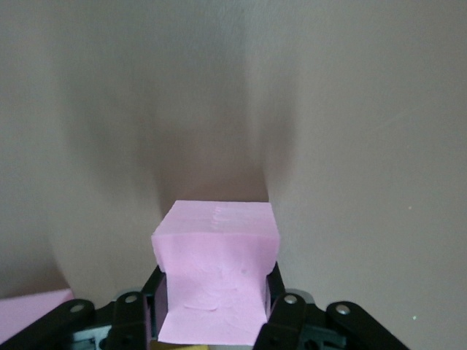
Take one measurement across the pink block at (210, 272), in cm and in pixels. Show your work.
Physical size: about 5.1 cm
Edge pixels: (164, 271), (266, 274)
Size in pixels = sqrt((266 - 164)^2 + (274 - 271)^2) = 102 px
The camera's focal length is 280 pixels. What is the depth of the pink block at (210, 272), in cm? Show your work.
Distance = focal length * physical size / size in pixels = 280 * 5.1 / 102 = 14.0 cm
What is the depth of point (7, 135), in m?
0.174
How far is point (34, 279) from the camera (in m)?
0.202
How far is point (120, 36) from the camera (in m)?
0.162
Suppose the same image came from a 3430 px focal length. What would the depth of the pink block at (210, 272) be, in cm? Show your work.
Distance = focal length * physical size / size in pixels = 3430 * 5.1 / 102 = 171.5 cm
